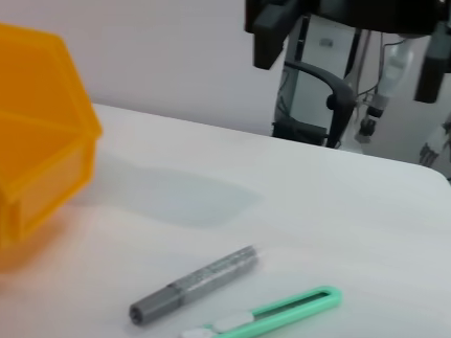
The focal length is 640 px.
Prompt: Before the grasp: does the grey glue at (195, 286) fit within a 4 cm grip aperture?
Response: Yes

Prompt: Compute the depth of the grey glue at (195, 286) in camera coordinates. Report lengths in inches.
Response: 14.6

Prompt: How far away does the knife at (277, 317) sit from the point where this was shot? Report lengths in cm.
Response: 35.8

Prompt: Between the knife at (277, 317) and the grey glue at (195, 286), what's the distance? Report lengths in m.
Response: 0.052

